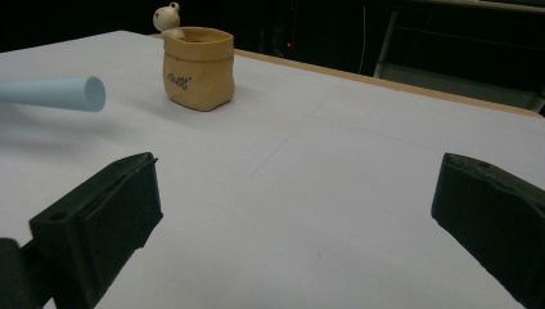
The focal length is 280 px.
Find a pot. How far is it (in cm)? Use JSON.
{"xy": [197, 66], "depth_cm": 29.1}
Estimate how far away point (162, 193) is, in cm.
20.7
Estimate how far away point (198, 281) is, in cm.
15.3
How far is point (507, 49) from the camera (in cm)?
129.4
